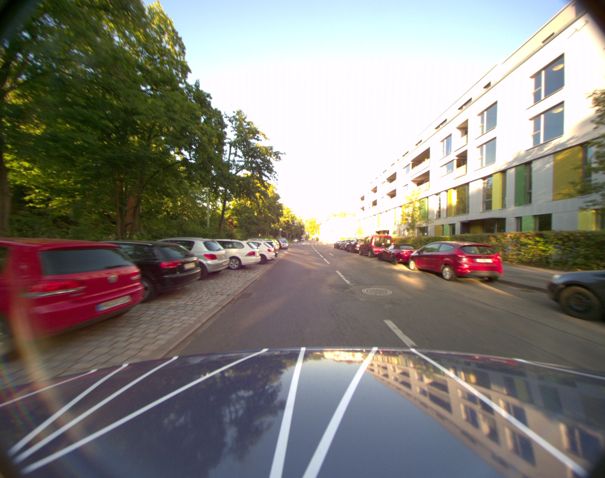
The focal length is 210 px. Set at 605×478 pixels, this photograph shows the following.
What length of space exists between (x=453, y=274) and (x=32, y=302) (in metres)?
9.80

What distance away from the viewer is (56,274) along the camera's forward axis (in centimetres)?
284

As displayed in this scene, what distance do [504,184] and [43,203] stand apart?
34.7 metres

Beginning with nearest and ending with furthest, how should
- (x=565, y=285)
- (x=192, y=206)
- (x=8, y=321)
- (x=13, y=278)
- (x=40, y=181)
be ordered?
1. (x=8, y=321)
2. (x=13, y=278)
3. (x=565, y=285)
4. (x=40, y=181)
5. (x=192, y=206)

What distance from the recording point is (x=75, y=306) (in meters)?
2.87

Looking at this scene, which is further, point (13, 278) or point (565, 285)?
point (565, 285)

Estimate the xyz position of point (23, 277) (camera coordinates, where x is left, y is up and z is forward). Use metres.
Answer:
(3.43, -0.44, 2.60)

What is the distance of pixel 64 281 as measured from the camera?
9.10 feet

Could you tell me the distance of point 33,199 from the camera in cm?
1321

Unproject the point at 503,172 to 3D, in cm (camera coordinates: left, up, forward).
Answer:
(-1568, 543, 1666)

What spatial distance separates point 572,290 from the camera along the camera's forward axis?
4.16 meters

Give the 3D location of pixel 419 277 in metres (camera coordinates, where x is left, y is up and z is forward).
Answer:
(-5.01, -1.55, 9.19)

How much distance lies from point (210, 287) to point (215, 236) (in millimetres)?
9448

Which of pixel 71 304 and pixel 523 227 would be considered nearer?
pixel 71 304

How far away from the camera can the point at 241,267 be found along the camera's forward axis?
33.5 feet

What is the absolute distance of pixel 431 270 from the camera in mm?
8641

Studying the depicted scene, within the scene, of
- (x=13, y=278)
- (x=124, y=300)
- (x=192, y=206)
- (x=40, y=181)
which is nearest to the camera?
(x=13, y=278)

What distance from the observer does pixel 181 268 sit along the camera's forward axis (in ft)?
17.9

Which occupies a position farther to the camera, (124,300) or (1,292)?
(124,300)

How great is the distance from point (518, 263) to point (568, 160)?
23.4ft

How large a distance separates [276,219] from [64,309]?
35869 millimetres

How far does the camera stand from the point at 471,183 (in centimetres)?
1982

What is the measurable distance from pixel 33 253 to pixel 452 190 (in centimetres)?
2794
